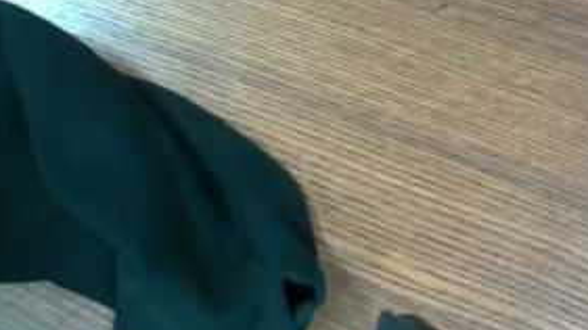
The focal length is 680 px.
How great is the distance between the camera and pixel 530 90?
258 mm

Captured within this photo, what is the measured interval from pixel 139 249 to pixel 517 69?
0.150 metres

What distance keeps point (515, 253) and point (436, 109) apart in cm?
5.6

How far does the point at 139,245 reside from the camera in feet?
0.786

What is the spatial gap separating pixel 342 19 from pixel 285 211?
0.252 feet

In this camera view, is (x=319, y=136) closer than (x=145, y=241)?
No

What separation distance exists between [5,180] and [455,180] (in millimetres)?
171

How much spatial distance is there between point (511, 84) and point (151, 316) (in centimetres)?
15.5

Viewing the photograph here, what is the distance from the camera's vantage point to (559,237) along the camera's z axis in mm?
256

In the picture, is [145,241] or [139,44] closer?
[145,241]

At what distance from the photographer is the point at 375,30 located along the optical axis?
0.263 meters

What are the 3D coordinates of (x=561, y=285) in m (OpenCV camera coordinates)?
(0.089, 0.040, 0.255)

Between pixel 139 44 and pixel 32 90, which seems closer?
pixel 32 90

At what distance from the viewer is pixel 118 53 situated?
0.271 meters

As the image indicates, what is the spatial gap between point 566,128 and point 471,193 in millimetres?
39

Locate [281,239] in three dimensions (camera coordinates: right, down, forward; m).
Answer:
(-0.006, 0.026, 0.251)

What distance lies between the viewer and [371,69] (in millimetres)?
263

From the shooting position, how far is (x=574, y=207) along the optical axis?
0.256 m

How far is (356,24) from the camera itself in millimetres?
264

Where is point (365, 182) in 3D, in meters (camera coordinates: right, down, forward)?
(0.025, 0.006, 0.262)

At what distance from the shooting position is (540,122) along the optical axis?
258mm
